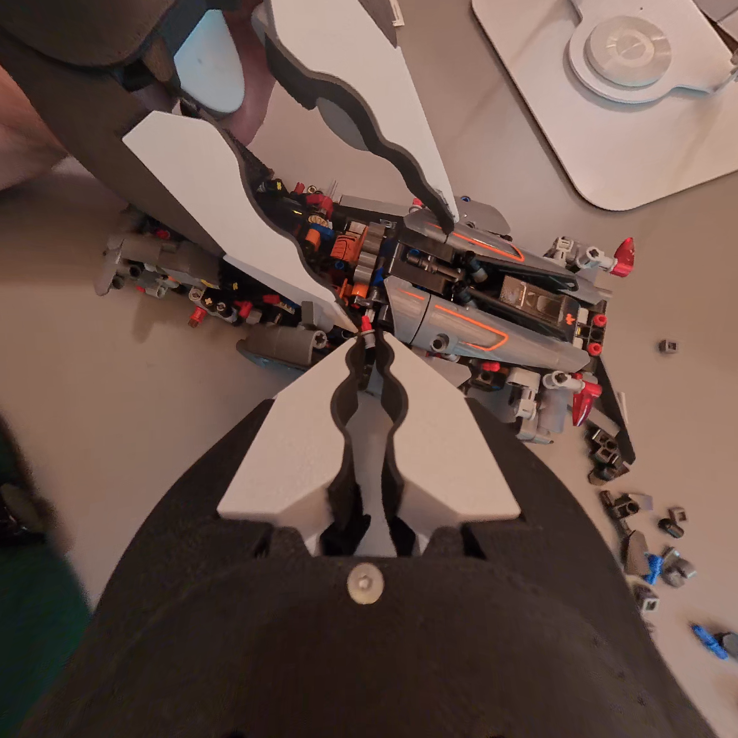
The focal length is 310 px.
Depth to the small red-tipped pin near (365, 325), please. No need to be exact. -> approximately 15 centimeters
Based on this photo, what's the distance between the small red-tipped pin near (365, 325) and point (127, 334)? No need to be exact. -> approximately 16 centimeters
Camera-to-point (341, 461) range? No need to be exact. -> approximately 7 centimeters
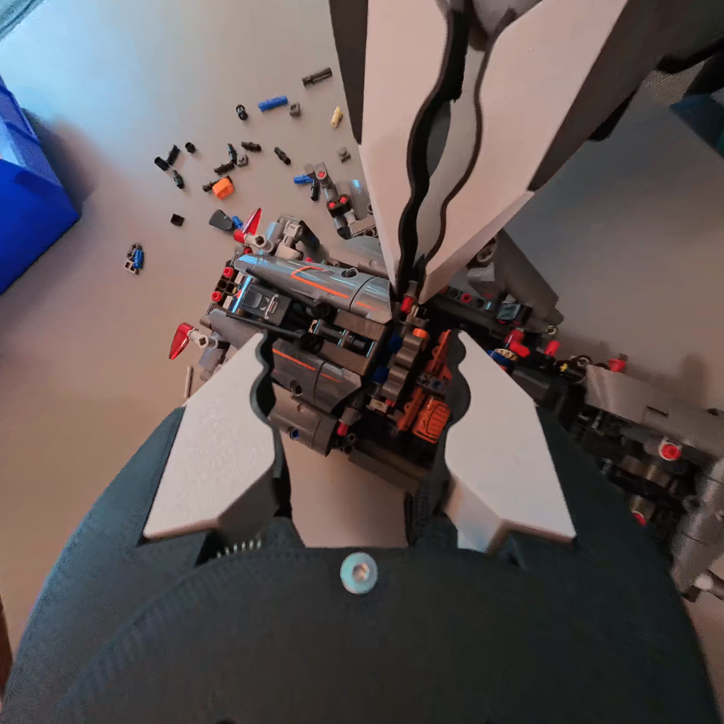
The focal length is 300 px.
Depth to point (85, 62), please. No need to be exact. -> approximately 31 centimeters
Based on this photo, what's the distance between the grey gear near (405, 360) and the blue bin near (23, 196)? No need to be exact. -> approximately 33 centimeters
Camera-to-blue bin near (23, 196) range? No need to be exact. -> approximately 24 centimeters
